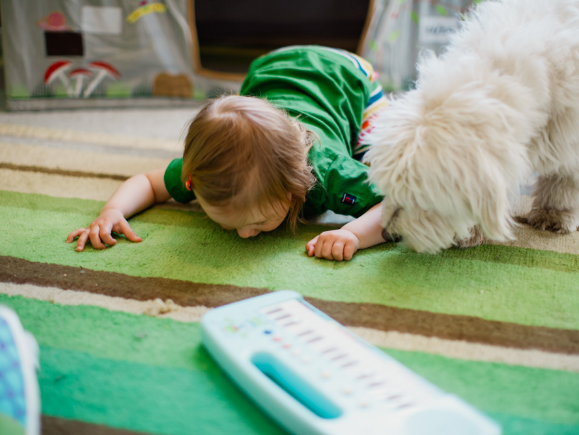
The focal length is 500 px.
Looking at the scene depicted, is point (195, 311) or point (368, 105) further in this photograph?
point (368, 105)

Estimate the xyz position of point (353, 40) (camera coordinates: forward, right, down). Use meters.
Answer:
(2.23, 0.28, -0.78)

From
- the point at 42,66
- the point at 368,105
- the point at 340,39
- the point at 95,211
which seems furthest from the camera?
the point at 340,39

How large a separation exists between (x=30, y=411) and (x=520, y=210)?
91cm

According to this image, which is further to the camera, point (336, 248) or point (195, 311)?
point (336, 248)

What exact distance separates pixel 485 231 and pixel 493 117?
0.16m

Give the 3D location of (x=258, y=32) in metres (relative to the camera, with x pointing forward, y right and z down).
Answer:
(2.34, -0.14, -0.86)

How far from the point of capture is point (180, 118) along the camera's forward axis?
5.34 ft

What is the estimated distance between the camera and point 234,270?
78cm

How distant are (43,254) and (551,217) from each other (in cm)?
88

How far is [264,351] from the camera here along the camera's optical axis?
55cm

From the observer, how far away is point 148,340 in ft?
2.02

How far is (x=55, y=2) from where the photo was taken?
5.11 feet

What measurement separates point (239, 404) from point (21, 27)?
149 centimetres

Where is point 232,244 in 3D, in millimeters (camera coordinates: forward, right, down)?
(869, -98, 46)

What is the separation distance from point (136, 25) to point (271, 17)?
29.6 inches

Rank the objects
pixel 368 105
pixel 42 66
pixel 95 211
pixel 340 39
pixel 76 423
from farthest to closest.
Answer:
1. pixel 340 39
2. pixel 42 66
3. pixel 368 105
4. pixel 95 211
5. pixel 76 423

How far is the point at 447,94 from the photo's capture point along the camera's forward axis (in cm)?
69

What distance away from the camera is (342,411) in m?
0.47

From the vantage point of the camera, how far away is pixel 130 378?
557 mm

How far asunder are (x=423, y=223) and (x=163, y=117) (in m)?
1.14

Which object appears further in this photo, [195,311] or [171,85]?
[171,85]

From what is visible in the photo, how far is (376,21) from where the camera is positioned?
1697 millimetres
